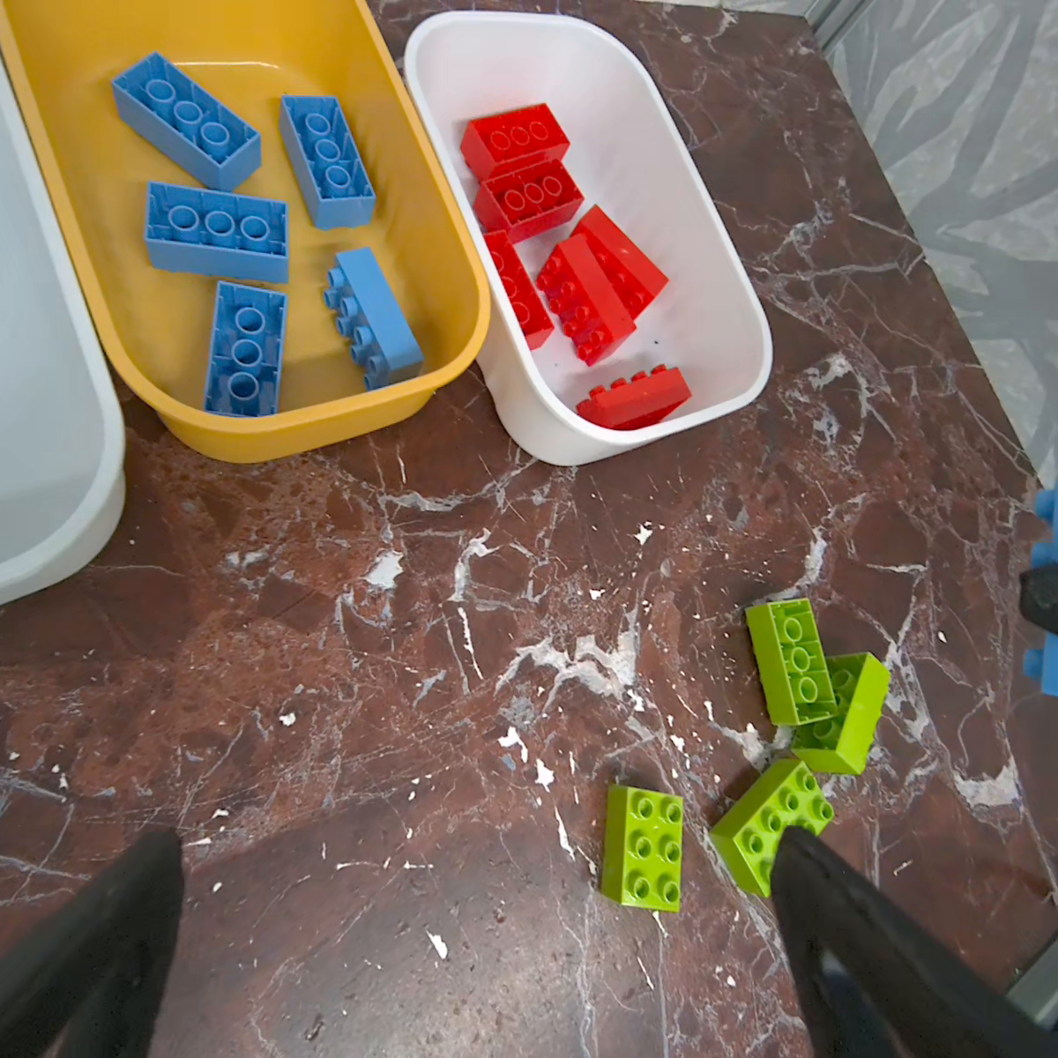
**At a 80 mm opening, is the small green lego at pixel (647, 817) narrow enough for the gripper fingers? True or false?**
true

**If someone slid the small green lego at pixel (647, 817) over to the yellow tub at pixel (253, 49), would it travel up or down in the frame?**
up

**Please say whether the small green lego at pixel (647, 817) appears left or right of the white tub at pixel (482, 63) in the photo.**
right

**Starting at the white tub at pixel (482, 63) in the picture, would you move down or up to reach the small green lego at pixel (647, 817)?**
down

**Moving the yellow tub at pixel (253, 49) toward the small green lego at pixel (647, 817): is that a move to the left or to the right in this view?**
right

